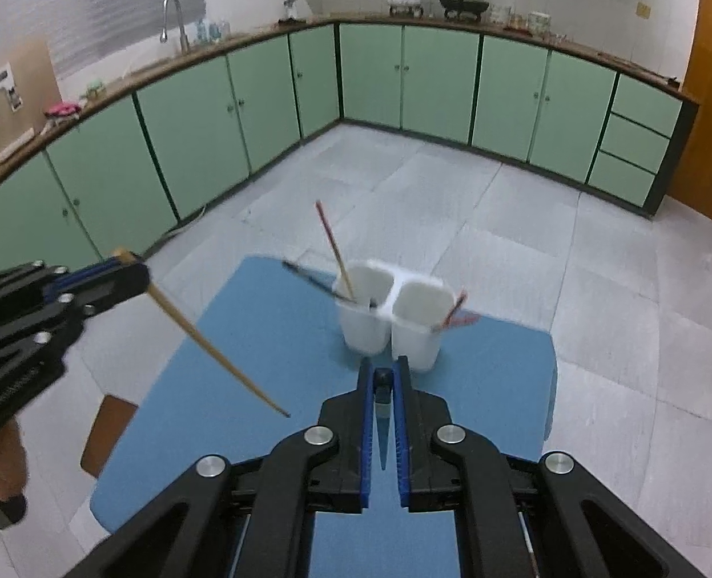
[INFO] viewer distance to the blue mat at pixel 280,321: 57 cm.
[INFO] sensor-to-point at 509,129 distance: 168 cm.
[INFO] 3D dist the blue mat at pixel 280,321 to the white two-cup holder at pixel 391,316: 23 cm.
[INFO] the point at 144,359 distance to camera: 112 cm.
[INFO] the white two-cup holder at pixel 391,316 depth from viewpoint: 42 cm.
